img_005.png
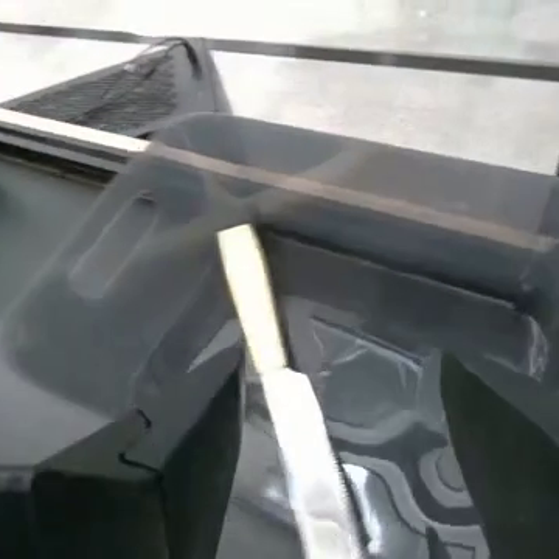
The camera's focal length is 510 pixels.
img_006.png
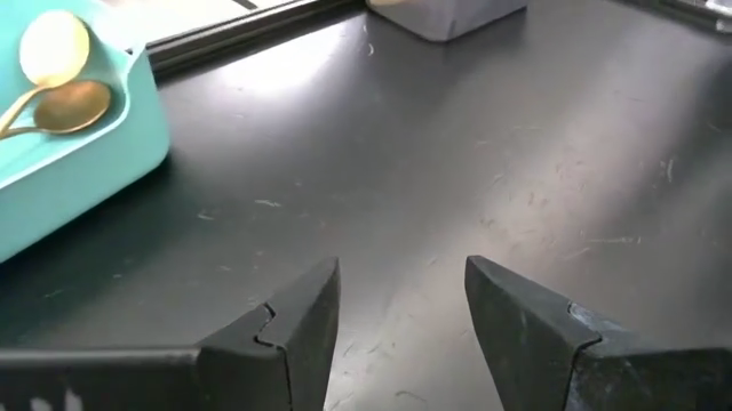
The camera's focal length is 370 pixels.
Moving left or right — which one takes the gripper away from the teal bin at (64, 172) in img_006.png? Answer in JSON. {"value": "right"}
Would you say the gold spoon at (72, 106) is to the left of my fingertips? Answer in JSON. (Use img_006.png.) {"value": true}
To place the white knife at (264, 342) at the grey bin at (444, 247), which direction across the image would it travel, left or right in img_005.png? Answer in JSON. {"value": "right"}
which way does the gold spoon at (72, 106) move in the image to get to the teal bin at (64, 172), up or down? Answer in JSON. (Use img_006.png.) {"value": "down"}
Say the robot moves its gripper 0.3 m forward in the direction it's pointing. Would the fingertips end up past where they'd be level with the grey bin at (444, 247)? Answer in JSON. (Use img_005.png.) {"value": true}
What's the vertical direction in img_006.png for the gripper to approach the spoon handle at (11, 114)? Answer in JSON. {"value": "up"}
